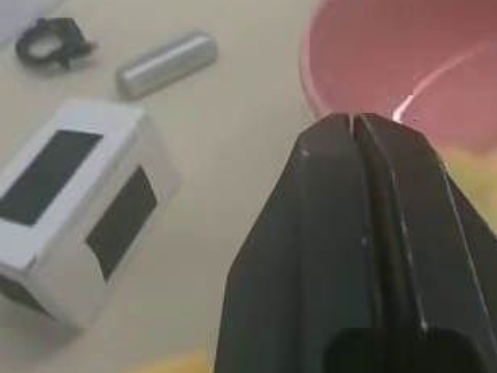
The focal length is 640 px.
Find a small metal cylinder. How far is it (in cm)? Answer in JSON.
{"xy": [189, 54], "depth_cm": 45.6}
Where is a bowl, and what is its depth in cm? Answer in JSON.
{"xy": [473, 31], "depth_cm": 26.0}
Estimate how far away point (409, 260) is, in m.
0.063
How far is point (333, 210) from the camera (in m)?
0.069
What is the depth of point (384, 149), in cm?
7.9
